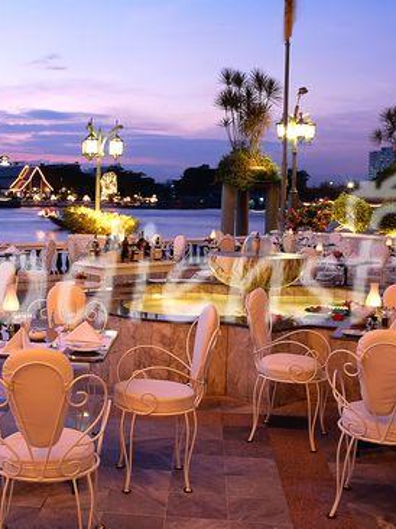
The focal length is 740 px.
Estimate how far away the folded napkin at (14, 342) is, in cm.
461.3
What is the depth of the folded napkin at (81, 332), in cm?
475.0
